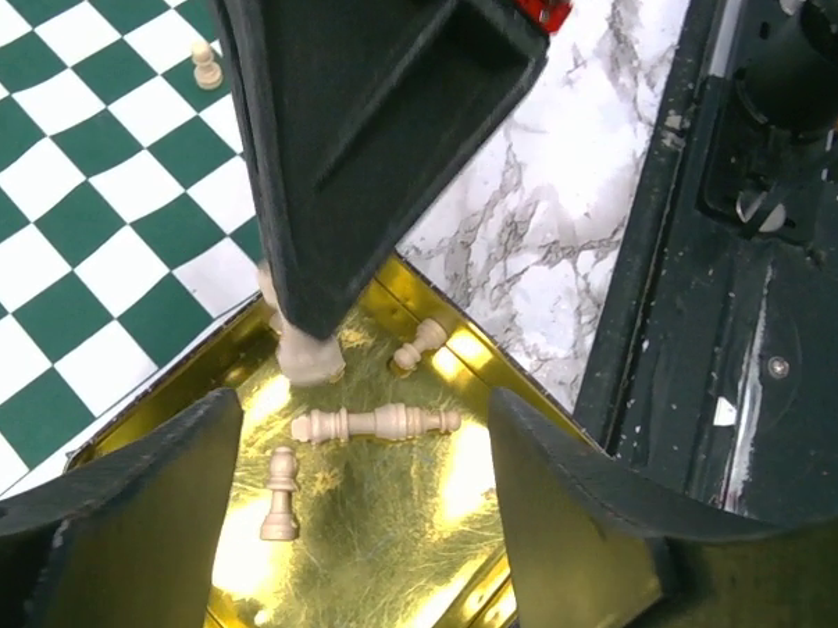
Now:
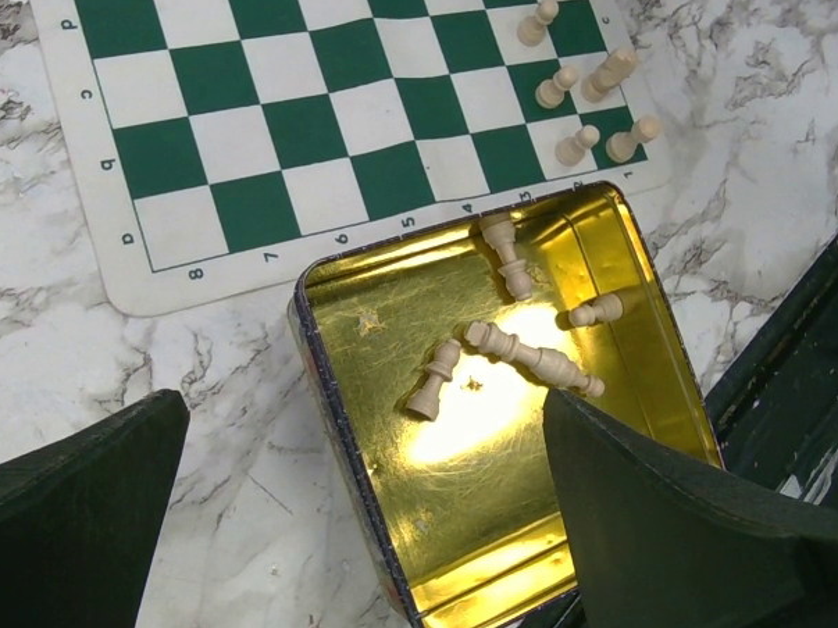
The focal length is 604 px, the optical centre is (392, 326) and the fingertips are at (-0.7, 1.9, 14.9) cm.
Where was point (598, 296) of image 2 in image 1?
[416, 326]
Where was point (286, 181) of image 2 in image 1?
[62, 373]
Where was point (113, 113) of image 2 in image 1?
out of view
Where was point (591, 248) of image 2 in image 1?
[391, 286]
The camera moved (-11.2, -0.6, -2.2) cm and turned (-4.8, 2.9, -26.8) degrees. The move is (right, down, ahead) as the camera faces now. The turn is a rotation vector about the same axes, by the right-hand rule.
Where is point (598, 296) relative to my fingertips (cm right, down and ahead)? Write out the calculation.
Match in image 1: (416, 326)
Lens distortion: small
Corrected for the turn = (416, 326) rotated by (4.8, -2.9, 26.8) degrees = (396, 281)
Disparity in x = 396 - 598 = -202 px
Pixels from centre = 396 - 392 = 4 px
Depth = (focal length · move right - pixels from centre · move ahead) / disparity = (604 · (-11.2) - 4 · (-2.2)) / (-202) = (-6764.8 - (-8.8)) / (-202) = -6756 / (-202) = 33.4 cm
Right of the camera = (x - centre x) · depth / focal length = (598 - 392) · 33.4 / 604 = 11.4 cm
Down from the camera = (y - centre y) · depth / focal length = (296 - 326) · 33.4 / 604 = -1.7 cm
From the fingertips = (right, down, depth) - fingertips = (11.4, -1.7, 33.4) - (-0.7, 1.9, 14.9) = (12.1, -3.6, 18.5) cm
Between the fingers? no
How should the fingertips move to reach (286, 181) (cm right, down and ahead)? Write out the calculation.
Match in image 1: (62, 373)
Lens distortion: small
Corrected for the turn = (62, 373) rotated by (4.8, -2.9, 26.8) degrees = (46, 158)
Disparity in x = 46 - 286 = -240 px
Pixels from centre = 46 - 392 = -346 px
Depth = (focal length · move right - pixels from centre · move ahead) / disparity = (604 · (-11.2) - (-346) · (-2.2)) / (-240) = (-6764.8 - 761.2) / (-240) = -7526 / (-240) = 31.4 cm
Right of the camera = (x - centre x) · depth / focal length = (286 - 392) · 31.4 / 604 = -5.5 cm
Down from the camera = (y - centre y) · depth / focal length = (181 - 326) · 31.4 / 604 = -7.5 cm
From the fingertips = (right, down, depth) - fingertips = (-5.5, -7.5, 31.4) - (-0.7, 1.9, 14.9) = (-4.8, -9.4, 16.5) cm
Between the fingers? no
